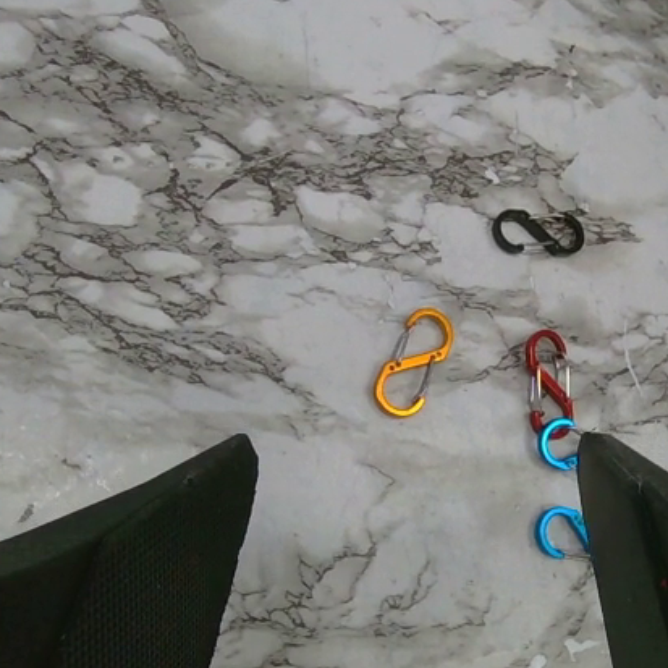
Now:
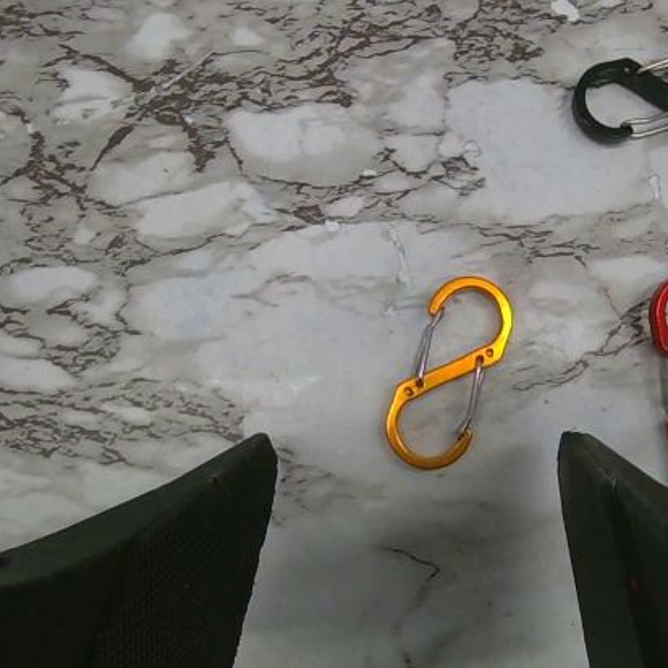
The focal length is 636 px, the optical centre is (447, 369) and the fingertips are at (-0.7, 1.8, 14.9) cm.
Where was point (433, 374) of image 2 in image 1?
[406, 360]
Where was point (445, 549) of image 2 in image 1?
[399, 468]
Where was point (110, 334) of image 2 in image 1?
[205, 301]
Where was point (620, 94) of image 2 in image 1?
[518, 228]
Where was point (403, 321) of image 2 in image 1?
[388, 328]
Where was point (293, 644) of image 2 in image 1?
[299, 517]
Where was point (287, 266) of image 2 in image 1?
[322, 282]
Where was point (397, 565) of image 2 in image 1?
[369, 475]
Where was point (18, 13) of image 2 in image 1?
[174, 97]
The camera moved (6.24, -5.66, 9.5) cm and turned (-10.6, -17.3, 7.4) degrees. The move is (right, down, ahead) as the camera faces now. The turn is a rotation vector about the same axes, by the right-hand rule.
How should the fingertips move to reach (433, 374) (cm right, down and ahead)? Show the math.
In image 1: (406, 360)
Lens distortion: small
Without the rotation = (406, 360) rotated by (10.6, 17.3, -7.4) degrees = (593, 231)
Disparity in x = 593 - 433 = 160 px
Pixels from centre = 593 - 447 = 146 px
Depth = (focal length · move right - pixels from centre · move ahead) / disparity = (636 · 6.24 - 146 · 9.5) / 160 = (3968.64 - 1387) / 160 = 2581.64 / 160 = 16.1 cm
Right of the camera = (x - centre x) · depth / focal length = (433 - 447) · 16.1 / 636 = -0.4 cm
Down from the camera = (y - centre y) · depth / focal length = (374 - 369) · 16.1 / 636 = 0.1 cm
Offset = (right, down, depth) - fingertips = (-0.4, 0.1, 16.1) - (-0.7, 1.8, 14.9) = (0.3, -1.7, 1.2) cm
Between the fingers? no
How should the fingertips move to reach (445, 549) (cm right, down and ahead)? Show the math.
In image 1: (399, 468)
Lens distortion: small
Without the rotation = (399, 468) rotated by (10.6, 17.3, -7.4) degrees = (599, 343)
Disparity in y = 343 - 549 = -206 px
Pixels from centre = 343 - 369 = -26 px
Depth = (focal length · move down - pixels from centre · move ahead) / disparity = (636 · (-5.66) - (-26) · 9.5) / (-206) = (-3599.76 - (-247)) / (-206) = -3352.76 / (-206) = 16.3 cm
Right of the camera = (x - centre x) · depth / focal length = (445 - 447) · 16.3 / 636 = -0.1 cm
Down from the camera = (y - centre y) · depth / focal length = (549 - 369) · 16.3 / 636 = 4.6 cm
Offset = (right, down, depth) - fingertips = (-0.1, 4.6, 16.3) - (-0.7, 1.8, 14.9) = (0.6, 2.8, 1.4) cm
Between the fingers? no
